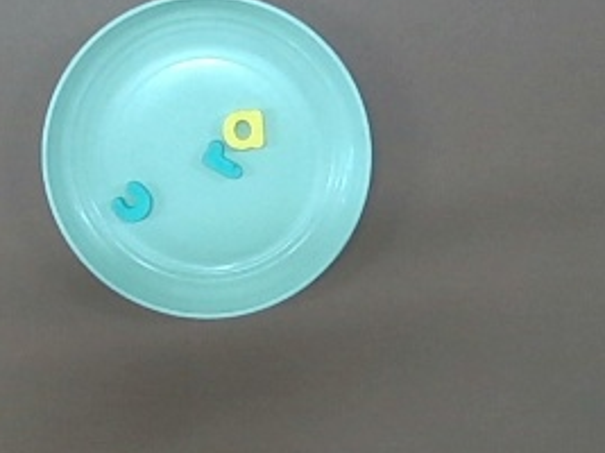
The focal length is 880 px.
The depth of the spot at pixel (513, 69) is 56 centimetres.
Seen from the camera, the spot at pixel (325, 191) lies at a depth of 55 centimetres.
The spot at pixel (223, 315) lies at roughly 54 centimetres from the camera.
